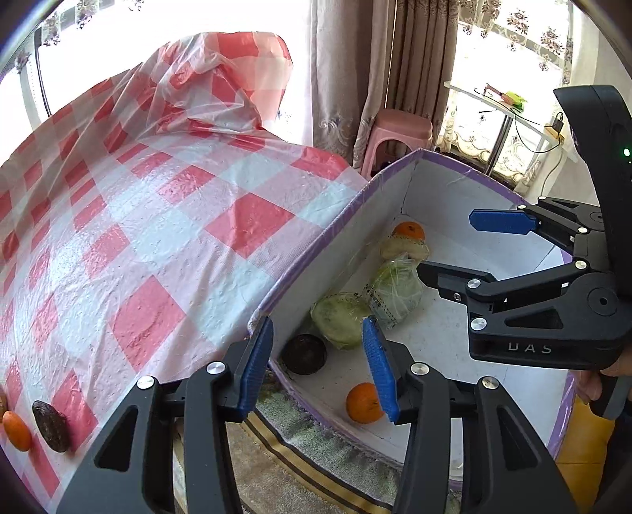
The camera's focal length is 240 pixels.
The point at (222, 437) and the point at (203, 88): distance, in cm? 39.5 cm.
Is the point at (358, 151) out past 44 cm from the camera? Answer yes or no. Yes.
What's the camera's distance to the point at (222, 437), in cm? 5.1 cm.
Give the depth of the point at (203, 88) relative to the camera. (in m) 0.261 m.
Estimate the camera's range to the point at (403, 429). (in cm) 18.5 cm.
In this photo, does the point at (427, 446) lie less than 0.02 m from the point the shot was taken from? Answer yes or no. No.
